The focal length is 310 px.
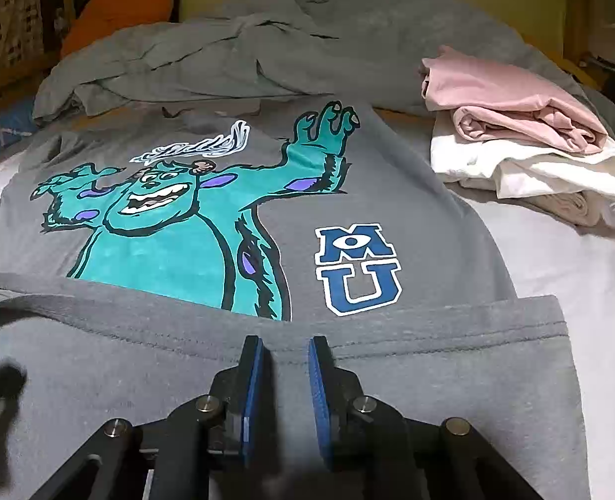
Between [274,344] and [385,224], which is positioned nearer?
[274,344]

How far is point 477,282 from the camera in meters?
0.14

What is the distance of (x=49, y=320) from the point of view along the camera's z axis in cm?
12.3

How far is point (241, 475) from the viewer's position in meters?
0.08

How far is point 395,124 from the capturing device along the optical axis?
0.37 meters

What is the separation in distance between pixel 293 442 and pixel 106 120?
620 millimetres

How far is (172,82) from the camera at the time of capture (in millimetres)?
539

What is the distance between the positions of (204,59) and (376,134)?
48.8 centimetres

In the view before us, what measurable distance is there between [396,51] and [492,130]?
37.2cm

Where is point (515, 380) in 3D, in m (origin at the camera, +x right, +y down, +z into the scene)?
(0.090, 0.054, 0.100)

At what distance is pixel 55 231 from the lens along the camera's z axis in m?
0.19

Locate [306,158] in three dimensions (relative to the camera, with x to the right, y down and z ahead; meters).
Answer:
(0.000, -0.077, 0.250)

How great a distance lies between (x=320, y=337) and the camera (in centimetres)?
12.0

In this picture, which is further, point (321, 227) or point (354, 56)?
point (354, 56)

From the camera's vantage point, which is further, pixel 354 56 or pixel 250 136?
pixel 354 56

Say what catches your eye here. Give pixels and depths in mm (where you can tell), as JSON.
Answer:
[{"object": "grey T-shirt", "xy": [386, 191], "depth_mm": 216}, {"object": "orange plush", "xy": [122, 7]}, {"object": "white sheet", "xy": [584, 270]}, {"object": "crumpled grey cloth", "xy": [286, 41], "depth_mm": 479}]

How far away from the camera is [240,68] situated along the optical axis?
495 mm

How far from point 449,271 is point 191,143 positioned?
291 mm
